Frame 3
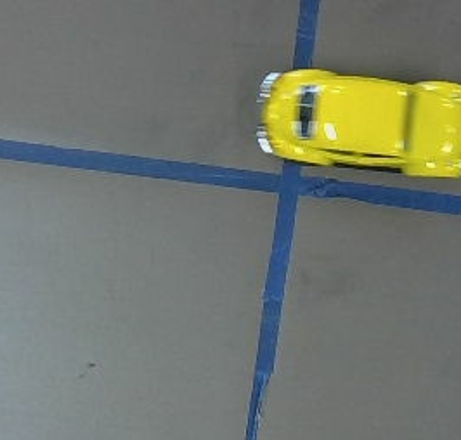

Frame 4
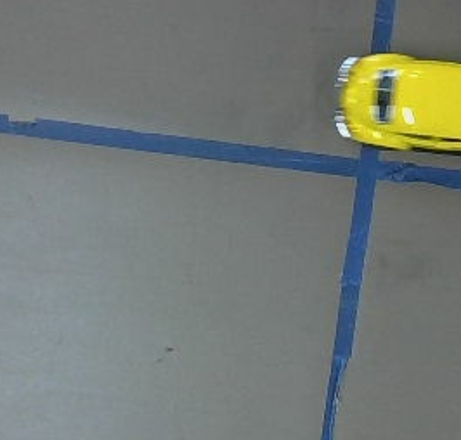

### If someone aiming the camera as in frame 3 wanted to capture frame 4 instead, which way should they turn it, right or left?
left

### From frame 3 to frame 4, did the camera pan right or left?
left

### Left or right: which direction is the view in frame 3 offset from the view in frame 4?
right

